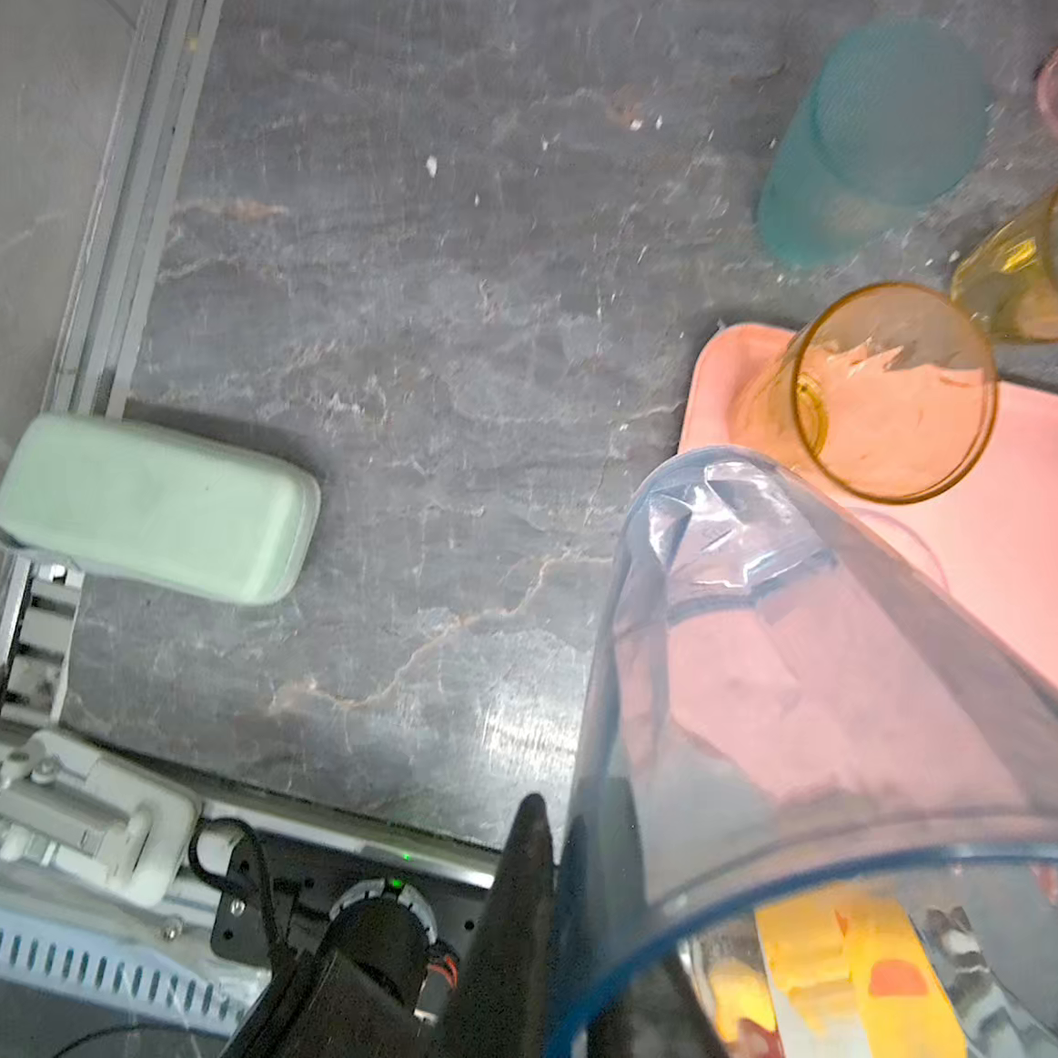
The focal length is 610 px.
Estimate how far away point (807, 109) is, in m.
0.275
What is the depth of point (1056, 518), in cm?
38.5
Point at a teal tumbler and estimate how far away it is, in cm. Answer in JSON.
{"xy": [888, 131], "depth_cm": 27.2}
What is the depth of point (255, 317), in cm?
37.8
